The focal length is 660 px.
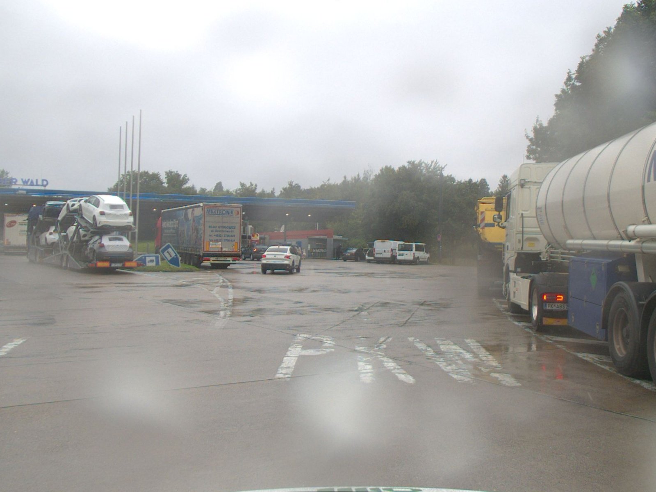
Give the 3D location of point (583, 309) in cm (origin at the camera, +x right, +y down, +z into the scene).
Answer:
(400, 95, 1032)

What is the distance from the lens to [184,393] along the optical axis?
6757 millimetres

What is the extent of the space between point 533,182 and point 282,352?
28.9ft

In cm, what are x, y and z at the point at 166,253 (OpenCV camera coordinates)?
(-921, 44, 3782)

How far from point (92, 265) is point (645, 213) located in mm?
27048

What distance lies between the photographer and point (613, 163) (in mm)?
9551

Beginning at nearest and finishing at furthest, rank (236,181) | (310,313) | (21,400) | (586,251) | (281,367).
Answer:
1. (21,400)
2. (281,367)
3. (586,251)
4. (310,313)
5. (236,181)

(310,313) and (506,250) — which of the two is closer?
(310,313)

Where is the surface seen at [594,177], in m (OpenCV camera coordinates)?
(4.13, -1.01, 10.20)

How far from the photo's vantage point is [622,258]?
30.0 feet

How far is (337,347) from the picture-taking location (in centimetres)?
970

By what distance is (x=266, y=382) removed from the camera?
7.35 m

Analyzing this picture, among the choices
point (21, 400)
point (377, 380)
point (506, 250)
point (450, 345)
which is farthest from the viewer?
point (506, 250)

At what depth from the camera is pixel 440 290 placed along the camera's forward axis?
78.1 ft

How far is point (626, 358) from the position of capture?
26.8 ft

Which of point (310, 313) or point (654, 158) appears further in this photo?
point (310, 313)

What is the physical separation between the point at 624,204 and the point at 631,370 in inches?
85.6

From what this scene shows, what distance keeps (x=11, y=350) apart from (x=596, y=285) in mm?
8289

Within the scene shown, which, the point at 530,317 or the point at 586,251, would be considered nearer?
the point at 586,251

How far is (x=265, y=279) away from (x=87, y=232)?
1232 centimetres

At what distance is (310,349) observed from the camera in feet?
31.6

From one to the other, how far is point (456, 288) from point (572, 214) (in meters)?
13.6

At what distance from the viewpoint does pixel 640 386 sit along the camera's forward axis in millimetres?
7422
